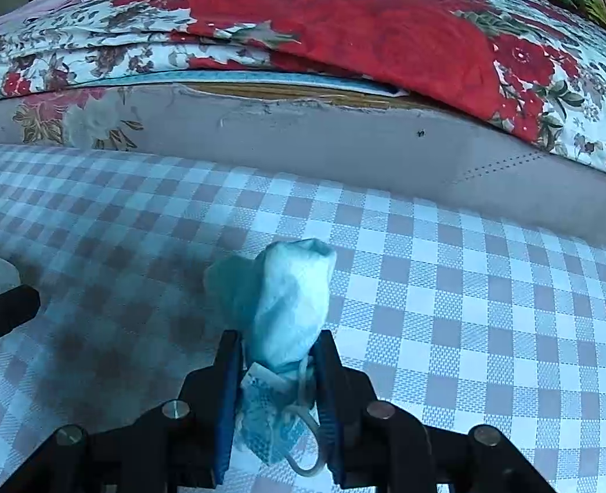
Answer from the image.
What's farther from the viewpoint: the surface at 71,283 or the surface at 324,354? The surface at 71,283
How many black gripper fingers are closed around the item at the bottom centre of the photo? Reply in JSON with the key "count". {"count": 2}
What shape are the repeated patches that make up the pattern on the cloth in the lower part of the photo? Squares
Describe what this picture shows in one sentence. A black gripper holds a crumpled light blue item with a thin loop above a checked cloth, with red and white floral fabric along the top.
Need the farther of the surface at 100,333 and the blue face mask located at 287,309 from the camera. The surface at 100,333
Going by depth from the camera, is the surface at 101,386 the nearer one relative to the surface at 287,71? Yes
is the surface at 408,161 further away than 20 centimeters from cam Yes
